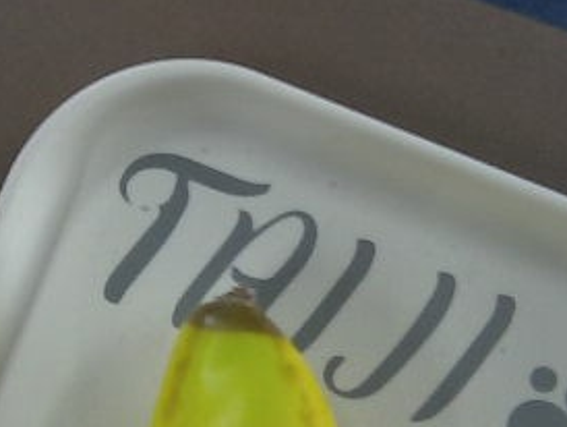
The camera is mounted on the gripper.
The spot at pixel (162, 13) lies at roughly 18 centimetres from the camera.
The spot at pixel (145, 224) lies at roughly 18 centimetres from the camera.
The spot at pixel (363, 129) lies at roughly 18 centimetres from the camera.
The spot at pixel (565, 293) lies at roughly 19 centimetres from the camera.
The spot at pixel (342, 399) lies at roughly 18 centimetres from the camera.
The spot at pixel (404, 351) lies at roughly 18 centimetres from the camera.
